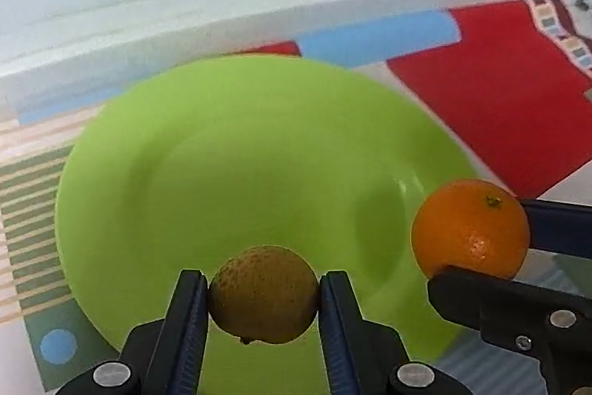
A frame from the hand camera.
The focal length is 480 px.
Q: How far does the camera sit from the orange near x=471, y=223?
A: It's about 13.6 cm away.
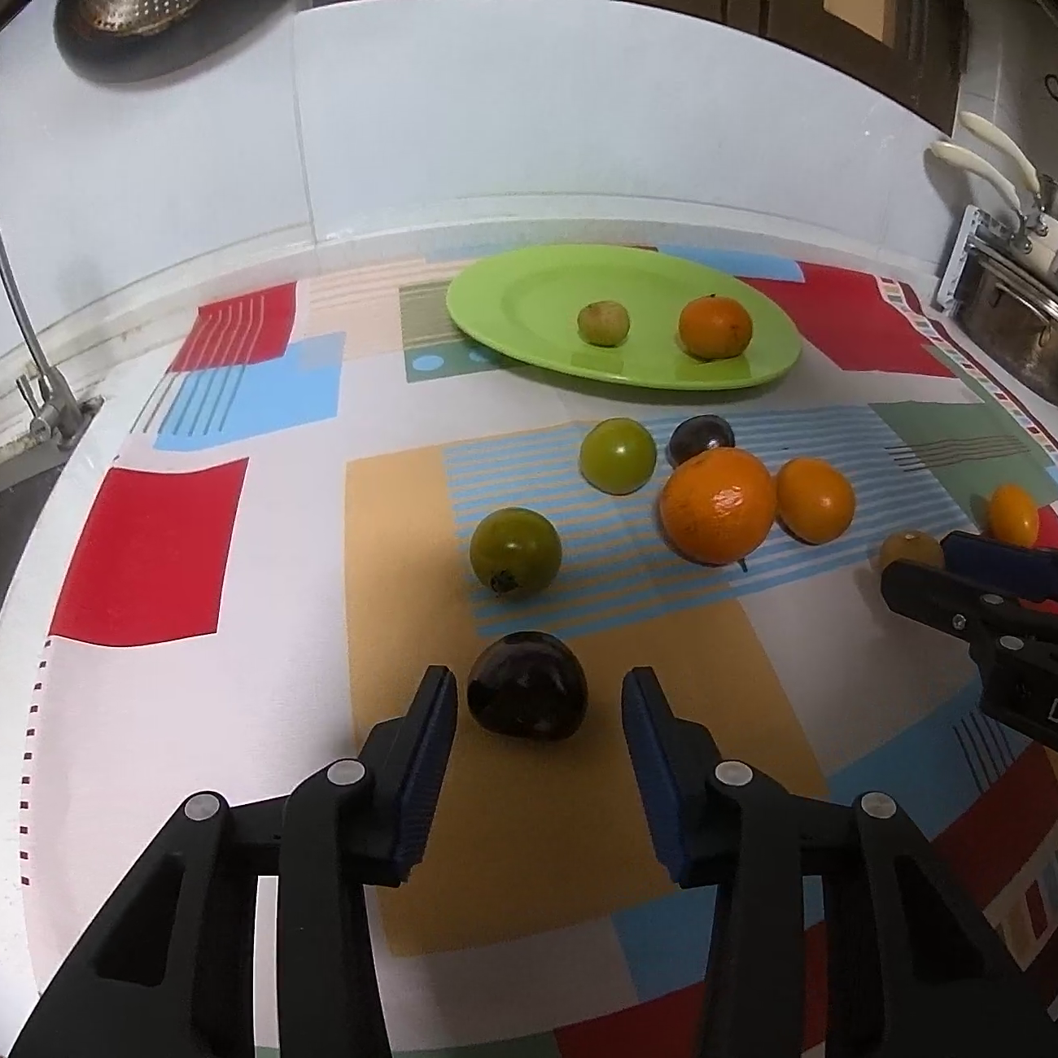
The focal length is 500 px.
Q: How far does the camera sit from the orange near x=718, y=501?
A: It's about 14.5 cm away.
